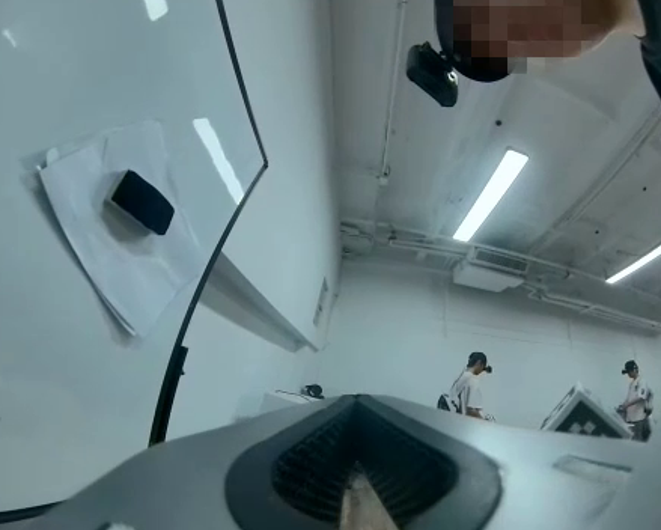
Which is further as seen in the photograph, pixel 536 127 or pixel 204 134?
pixel 536 127

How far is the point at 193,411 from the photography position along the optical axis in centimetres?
86.4

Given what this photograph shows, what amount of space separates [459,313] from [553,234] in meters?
1.835

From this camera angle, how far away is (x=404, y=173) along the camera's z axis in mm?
2469

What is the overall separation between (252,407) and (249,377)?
27.3cm

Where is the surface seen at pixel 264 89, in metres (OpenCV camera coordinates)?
(-0.290, -0.730, 0.834)

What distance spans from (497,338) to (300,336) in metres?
2.988

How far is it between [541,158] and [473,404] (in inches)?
105.59

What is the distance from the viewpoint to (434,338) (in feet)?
9.761

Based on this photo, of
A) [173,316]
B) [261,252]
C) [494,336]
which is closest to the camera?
[173,316]

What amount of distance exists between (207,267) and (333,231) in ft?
7.460

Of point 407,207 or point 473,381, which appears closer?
point 473,381

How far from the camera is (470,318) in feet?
9.973

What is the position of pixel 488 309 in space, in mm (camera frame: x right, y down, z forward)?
(2521, 677, 3062)

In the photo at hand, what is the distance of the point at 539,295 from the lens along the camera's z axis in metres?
2.672

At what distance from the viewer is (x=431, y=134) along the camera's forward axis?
1995 millimetres

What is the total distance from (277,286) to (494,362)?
334.1 cm

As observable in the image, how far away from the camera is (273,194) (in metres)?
1.134

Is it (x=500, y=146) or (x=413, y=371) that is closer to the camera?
(x=500, y=146)

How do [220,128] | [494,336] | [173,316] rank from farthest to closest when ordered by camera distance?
[494,336] > [220,128] > [173,316]

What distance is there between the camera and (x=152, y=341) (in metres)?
0.374

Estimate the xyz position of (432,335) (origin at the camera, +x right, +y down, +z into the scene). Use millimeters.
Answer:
(1490, 1019, 3001)

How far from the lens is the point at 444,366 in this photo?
2773 millimetres
